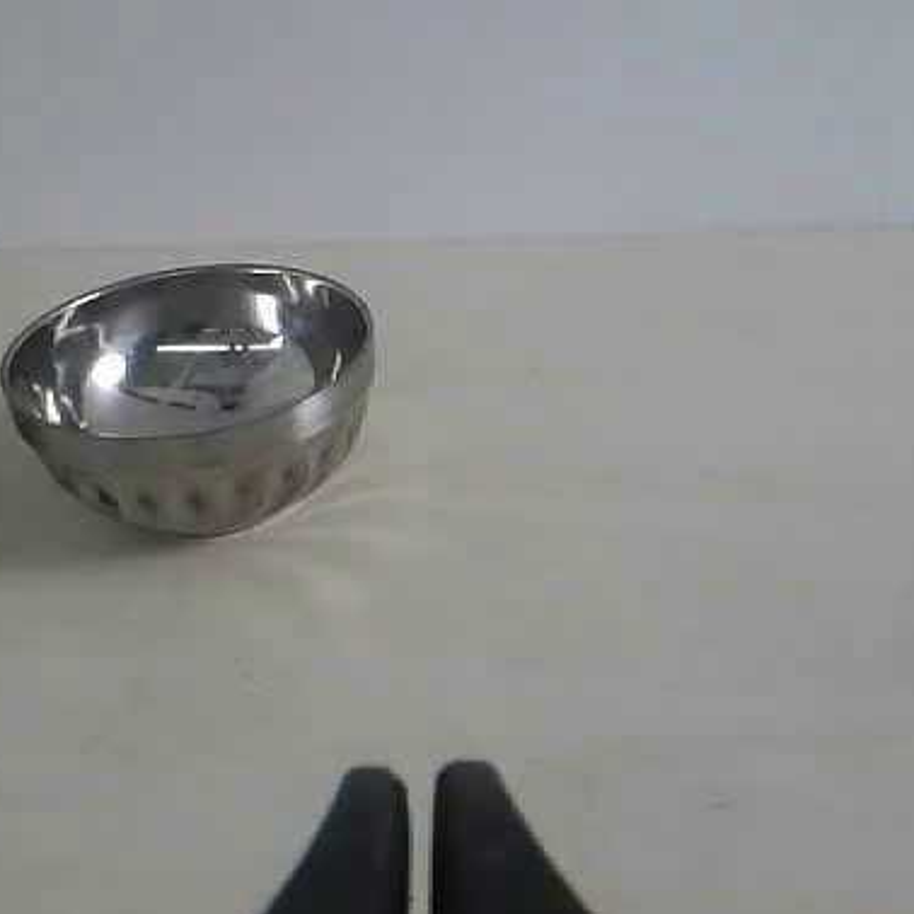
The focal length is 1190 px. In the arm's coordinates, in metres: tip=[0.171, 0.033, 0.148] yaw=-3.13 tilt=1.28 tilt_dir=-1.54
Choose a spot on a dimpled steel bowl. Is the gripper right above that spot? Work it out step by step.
Dimpled steel bowl: at (194, 397)
Spot straight below the gripper: below the picture
Error right in the picture: about -0.098 m
Error up in the picture: about 0.335 m
Picture right, in the arm's axes = (cos(yaw), sin(yaw)) = (cos(-3.13), sin(-3.13)) = (-1.000, -0.012)
Picture up, in the arm's axes = (-sin(yaw), cos(yaw)) = (0.012, -1.000)
Move = error right * picture right + error up * picture up = -0.098 * (-1.000, -0.012) + 0.335 * (0.012, -1.000) = (0.102, -0.334) m
Goal = tip + move = (0.171, 0.033) + (0.102, -0.334) = (0.273, -0.301) m
Length of the move = sqrt(0.102^2 + (-0.334)^2) = 0.349 m
Lined up (within 0.02 m)? 0.349 >= 0.02, so no
